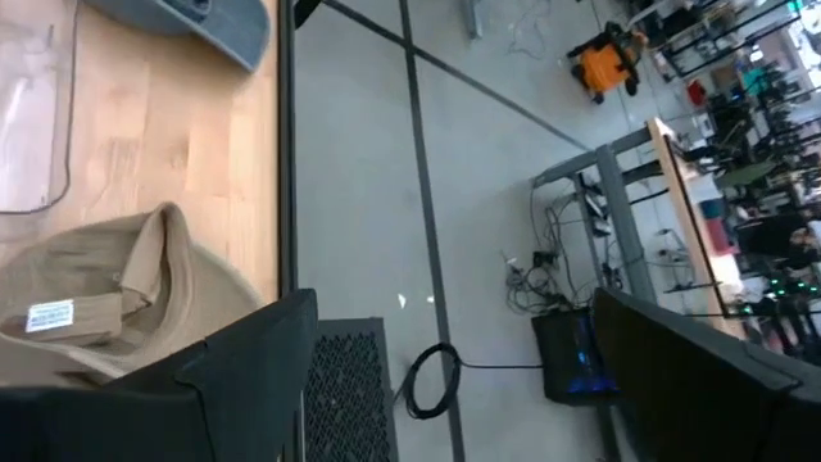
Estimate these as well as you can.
Input: How far forward until the jaws are level with the tan hat at (x=137, y=265)?
A) 18cm
B) 26cm
C) 12cm
Output: B) 26cm
Input: Say whether the tan hat at (x=137, y=265) is left of the gripper.
A) Yes
B) No
Output: A) Yes
